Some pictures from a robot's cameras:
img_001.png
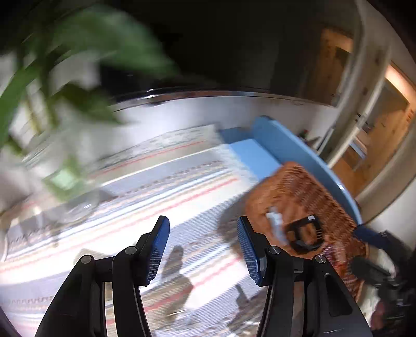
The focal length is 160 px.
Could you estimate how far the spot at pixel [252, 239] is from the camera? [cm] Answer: 8.4
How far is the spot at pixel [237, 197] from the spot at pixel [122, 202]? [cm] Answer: 20.2
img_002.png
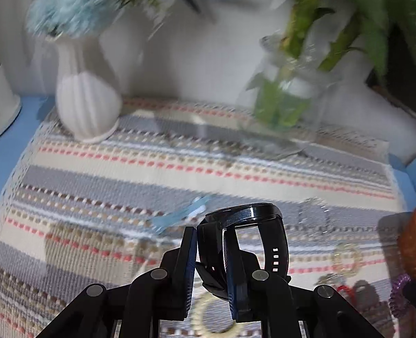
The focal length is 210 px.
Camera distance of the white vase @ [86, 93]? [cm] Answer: 21.0
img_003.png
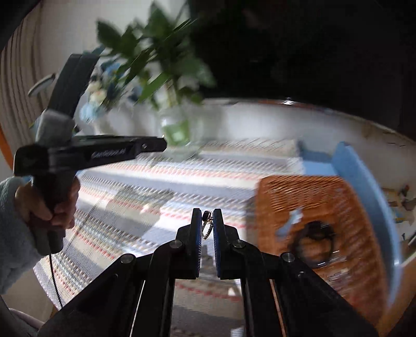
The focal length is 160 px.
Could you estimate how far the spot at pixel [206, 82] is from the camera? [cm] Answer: 23.3
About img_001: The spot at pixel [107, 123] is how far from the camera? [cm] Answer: 10.4
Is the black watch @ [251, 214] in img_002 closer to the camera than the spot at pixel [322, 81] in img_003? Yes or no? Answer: Yes.
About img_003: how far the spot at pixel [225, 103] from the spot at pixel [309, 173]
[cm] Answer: 25.6
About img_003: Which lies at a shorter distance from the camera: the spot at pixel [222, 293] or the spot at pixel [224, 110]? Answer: spot at pixel [222, 293]
